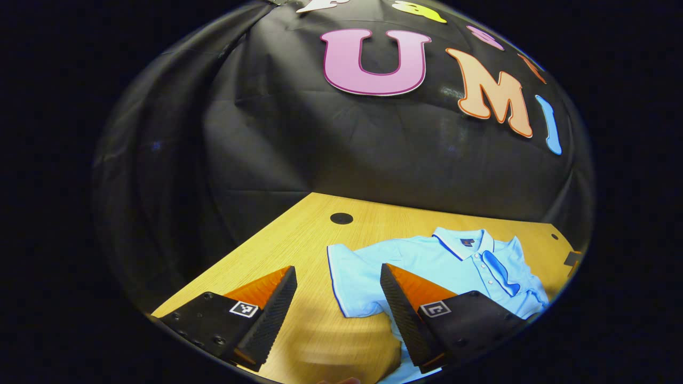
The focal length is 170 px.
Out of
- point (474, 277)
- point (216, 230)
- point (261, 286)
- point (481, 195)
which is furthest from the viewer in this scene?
point (216, 230)

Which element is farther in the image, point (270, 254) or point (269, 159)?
point (269, 159)

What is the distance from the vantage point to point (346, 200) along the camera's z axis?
1.605 feet

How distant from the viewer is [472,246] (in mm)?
279

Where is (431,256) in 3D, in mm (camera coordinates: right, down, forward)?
(165, 125, 263)

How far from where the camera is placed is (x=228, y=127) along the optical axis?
42.1 cm

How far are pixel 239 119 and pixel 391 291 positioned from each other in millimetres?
592

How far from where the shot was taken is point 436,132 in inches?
14.47

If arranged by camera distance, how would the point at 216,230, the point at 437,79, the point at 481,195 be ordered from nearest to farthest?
the point at 437,79, the point at 481,195, the point at 216,230

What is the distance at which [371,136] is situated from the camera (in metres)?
0.416

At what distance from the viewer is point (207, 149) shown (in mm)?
438

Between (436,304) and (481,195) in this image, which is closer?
(436,304)

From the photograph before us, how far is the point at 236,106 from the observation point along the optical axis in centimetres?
39.7

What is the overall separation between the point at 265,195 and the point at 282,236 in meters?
0.267

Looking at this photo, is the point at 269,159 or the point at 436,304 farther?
the point at 269,159

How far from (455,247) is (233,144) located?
671mm

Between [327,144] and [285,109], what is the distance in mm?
178

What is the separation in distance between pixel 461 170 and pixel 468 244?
0.757 feet

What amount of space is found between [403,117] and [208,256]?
903 millimetres

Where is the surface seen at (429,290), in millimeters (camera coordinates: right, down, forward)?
(60, 73, 88)

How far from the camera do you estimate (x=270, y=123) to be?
1.418ft

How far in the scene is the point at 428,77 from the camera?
30.5 cm

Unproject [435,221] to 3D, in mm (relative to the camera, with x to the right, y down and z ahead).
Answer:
(255, 78, 409)
